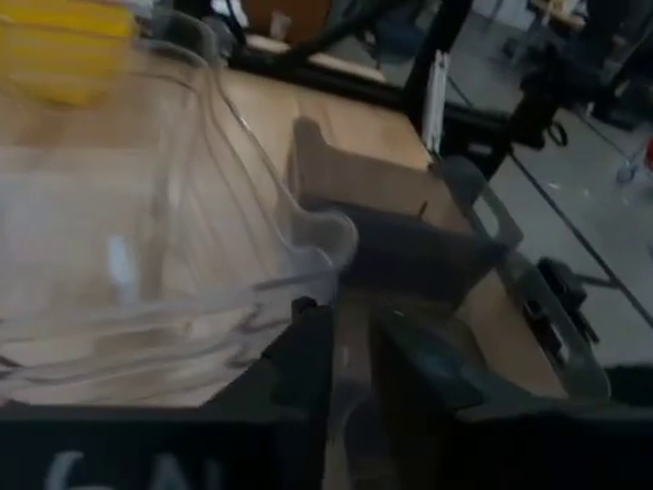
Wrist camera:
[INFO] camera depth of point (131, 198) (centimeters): 38
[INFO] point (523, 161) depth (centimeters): 295
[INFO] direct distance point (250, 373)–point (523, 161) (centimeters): 321
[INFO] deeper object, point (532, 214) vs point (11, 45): point (532, 214)
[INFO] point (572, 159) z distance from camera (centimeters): 327
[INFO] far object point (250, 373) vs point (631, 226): point (631, 226)
